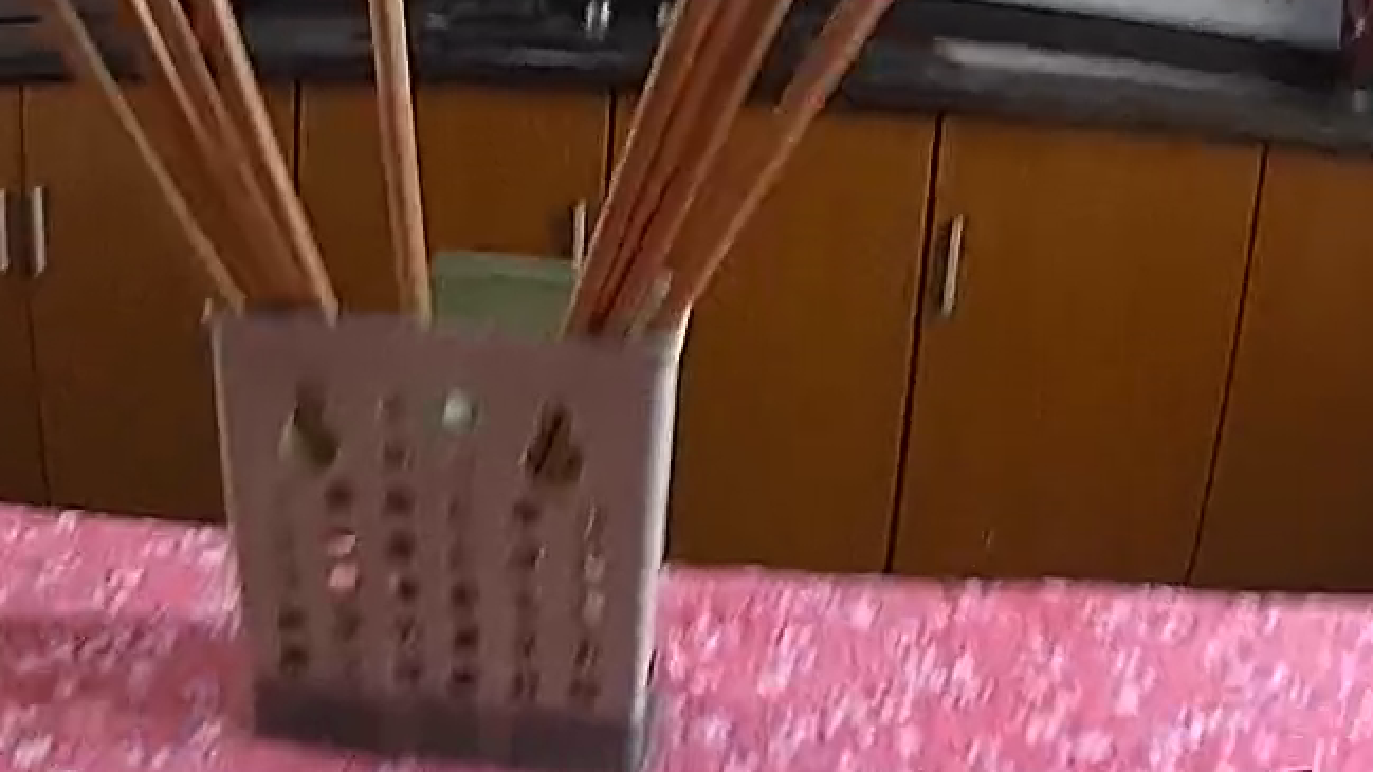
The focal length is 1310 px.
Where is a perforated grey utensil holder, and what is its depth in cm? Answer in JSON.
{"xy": [441, 502], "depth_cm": 35.6}
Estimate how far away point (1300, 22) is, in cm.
193.3
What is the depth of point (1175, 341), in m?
1.53
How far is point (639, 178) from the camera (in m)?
0.30
